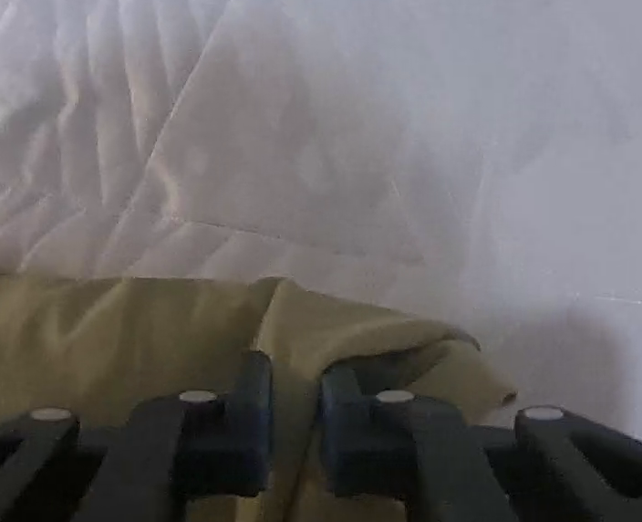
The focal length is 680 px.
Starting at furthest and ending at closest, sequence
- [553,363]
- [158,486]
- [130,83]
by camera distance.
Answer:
[130,83] > [553,363] > [158,486]

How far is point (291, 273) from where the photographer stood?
9.21 inches

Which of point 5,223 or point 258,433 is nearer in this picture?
point 258,433

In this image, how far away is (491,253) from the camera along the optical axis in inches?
8.56

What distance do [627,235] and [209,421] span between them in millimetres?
162

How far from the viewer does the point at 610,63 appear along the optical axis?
229 millimetres

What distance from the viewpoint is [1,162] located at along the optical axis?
0.904ft

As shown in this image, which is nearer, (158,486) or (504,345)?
(158,486)

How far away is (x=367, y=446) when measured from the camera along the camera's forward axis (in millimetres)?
98

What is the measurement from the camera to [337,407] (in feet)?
0.35

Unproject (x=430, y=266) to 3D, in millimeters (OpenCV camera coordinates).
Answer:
(36, 2, 223)

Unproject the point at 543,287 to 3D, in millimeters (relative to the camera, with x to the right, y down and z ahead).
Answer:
(71, 9, 209)

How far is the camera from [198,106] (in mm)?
264

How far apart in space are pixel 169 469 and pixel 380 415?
37mm

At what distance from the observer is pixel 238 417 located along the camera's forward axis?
0.10 m

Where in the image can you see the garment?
(85,339)

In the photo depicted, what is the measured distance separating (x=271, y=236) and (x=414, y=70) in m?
0.08

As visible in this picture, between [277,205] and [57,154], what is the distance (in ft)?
0.34
